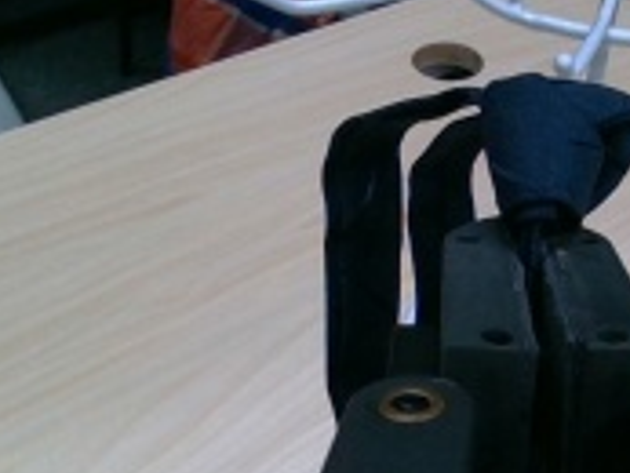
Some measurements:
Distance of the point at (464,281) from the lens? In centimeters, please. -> 9.7
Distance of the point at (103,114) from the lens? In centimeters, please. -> 52.8
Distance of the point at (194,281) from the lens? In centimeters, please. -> 41.8
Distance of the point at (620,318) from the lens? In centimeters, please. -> 8.5
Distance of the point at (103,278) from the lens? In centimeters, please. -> 42.4
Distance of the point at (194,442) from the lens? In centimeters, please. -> 34.9
